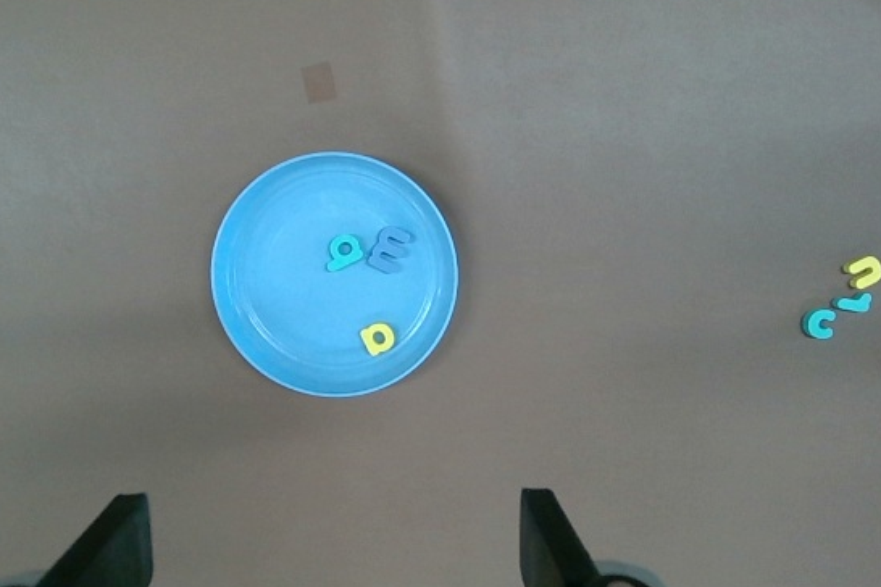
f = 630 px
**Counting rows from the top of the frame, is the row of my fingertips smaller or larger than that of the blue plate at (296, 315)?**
Larger.

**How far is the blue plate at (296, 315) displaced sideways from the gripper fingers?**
6 centimetres left.

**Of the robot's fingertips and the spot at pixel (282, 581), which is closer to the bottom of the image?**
The spot at pixel (282, 581).

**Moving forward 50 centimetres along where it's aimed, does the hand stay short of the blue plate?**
No.

